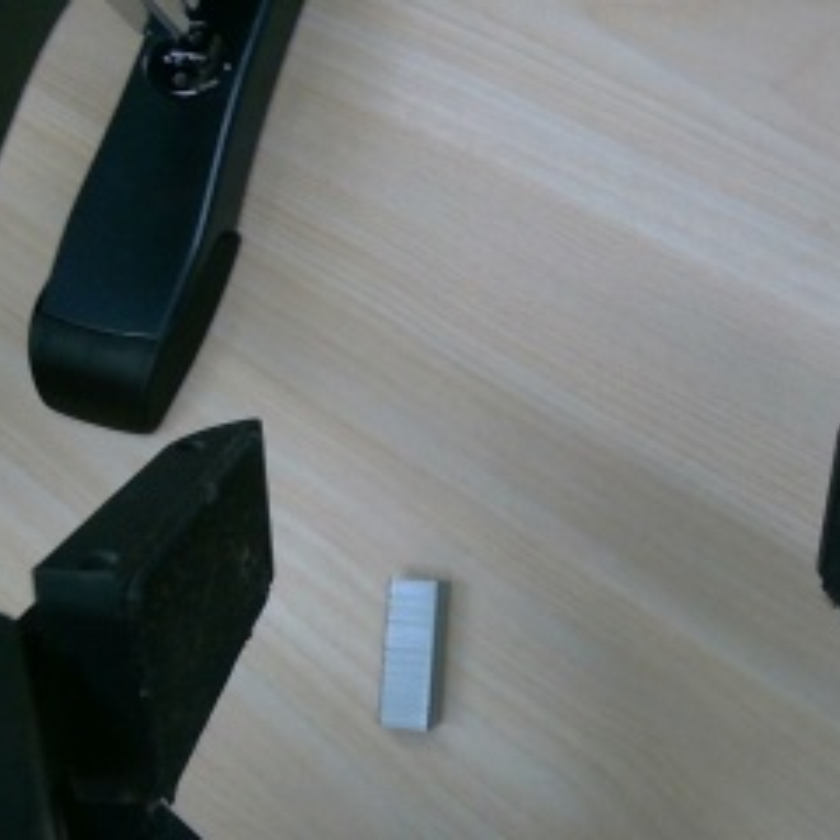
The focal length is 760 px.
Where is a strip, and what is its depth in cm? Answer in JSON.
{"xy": [414, 652], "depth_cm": 17.7}
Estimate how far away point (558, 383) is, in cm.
19.4
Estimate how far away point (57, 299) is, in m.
0.213
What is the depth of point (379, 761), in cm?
18.4
